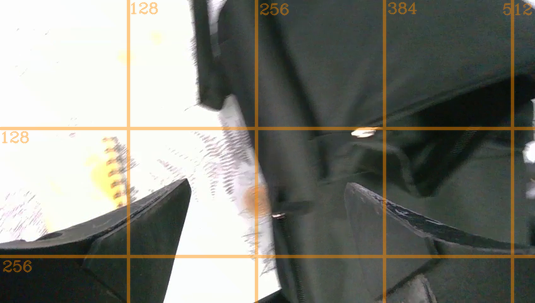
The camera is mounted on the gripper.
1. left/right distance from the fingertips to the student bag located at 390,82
93 millimeters right.
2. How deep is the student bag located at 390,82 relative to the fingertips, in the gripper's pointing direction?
90 millimeters.
